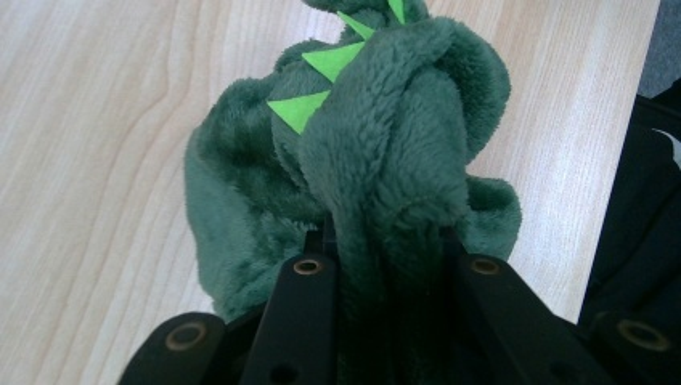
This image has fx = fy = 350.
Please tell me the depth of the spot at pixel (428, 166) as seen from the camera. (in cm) 7.6 cm
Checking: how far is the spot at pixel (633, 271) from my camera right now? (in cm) 24.7 cm
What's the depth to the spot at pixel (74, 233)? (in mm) 182 mm
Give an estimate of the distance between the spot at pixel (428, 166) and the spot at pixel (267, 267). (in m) 0.064 m
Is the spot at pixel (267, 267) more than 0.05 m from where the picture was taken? yes
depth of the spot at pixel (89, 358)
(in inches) 7.0 in
